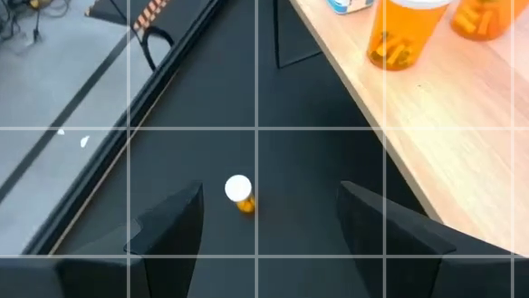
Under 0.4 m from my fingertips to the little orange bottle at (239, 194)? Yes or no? Yes
